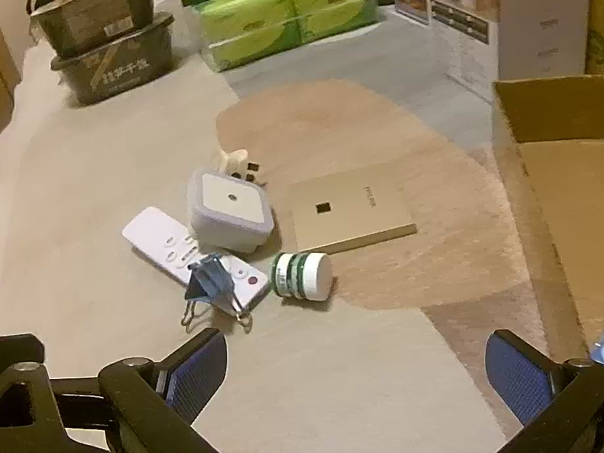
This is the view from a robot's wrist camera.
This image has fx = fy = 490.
Suppose the green-and-white pill bottle seen at (300, 275) gets towed away from the white remote. Which side of the green-and-white pill bottle seen at (300, 275) is at the front, left or right? Answer in JSON. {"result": "right"}
Which would a vertical shutter slit moving right-to-left across the frame expose last, the green-and-white pill bottle seen at (300, 275) or the white remote? Answer in JSON. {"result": "the white remote"}
